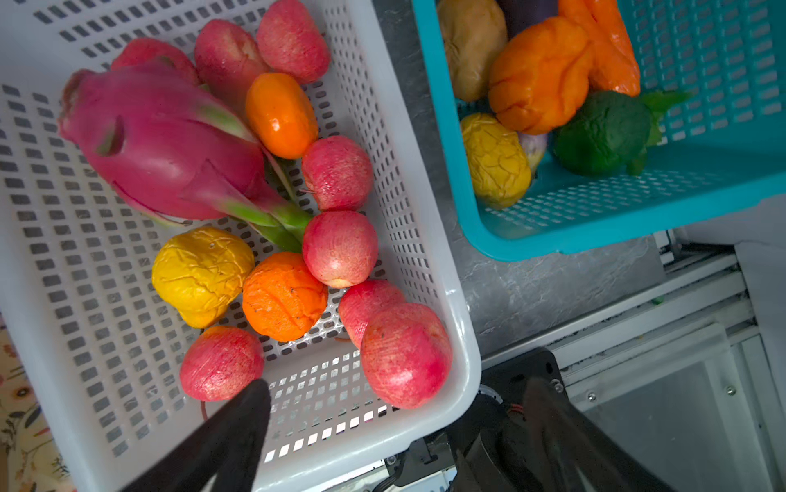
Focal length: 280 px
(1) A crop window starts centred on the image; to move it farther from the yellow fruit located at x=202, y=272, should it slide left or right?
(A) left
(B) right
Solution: (B) right
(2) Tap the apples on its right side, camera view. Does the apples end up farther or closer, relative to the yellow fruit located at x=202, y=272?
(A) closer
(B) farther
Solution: (A) closer
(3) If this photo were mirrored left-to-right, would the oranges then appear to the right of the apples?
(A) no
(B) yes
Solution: (B) yes
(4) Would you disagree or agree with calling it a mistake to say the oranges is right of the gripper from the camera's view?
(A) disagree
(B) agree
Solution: (B) agree
